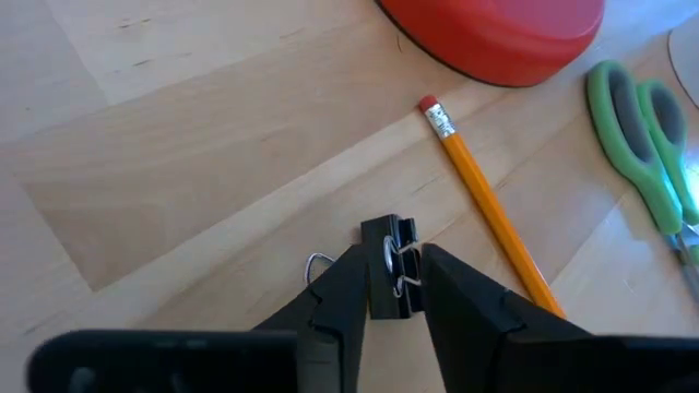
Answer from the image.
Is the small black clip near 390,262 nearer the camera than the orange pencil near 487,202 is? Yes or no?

yes

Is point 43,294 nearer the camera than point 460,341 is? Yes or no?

no

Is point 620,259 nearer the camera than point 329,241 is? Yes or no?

no

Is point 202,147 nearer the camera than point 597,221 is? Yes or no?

yes

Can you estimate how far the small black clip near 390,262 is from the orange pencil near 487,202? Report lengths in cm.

roughly 6.0 cm

